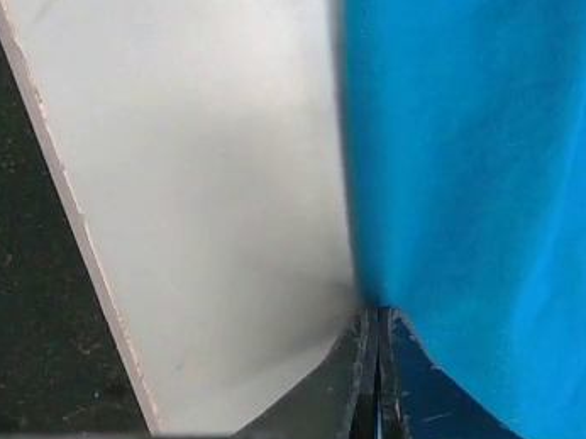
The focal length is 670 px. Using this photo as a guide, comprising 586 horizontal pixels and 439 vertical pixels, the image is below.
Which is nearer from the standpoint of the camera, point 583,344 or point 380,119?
point 380,119

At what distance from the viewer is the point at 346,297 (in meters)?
0.15

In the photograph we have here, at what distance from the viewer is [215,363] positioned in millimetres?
139

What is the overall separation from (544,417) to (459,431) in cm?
13.3

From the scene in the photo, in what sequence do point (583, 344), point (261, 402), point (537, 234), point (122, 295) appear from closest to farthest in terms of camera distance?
point (122, 295), point (261, 402), point (537, 234), point (583, 344)

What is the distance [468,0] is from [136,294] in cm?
9.5

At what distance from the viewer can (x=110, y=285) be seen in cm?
12.6

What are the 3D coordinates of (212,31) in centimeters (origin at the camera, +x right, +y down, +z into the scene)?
(-1.4, -3.4, 12.3)

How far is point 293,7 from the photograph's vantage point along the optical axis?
129 millimetres

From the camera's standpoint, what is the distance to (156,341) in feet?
0.43

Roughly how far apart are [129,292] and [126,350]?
1.1 centimetres

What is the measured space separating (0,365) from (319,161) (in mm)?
69

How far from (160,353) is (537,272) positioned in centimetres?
10.2

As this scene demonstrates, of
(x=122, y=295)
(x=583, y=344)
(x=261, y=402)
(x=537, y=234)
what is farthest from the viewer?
(x=583, y=344)

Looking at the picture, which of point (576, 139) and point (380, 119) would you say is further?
point (576, 139)

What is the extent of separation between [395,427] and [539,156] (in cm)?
10.4

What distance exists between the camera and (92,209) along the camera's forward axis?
0.12 meters

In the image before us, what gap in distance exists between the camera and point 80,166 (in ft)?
0.39

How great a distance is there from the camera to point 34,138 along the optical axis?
0.11 meters

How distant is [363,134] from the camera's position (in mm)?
143

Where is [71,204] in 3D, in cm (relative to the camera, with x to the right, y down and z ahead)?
(-3.7, -0.3, 12.0)

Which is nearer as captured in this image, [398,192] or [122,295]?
[122,295]

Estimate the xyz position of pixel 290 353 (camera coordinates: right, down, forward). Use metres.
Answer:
(0.000, 0.029, 0.148)
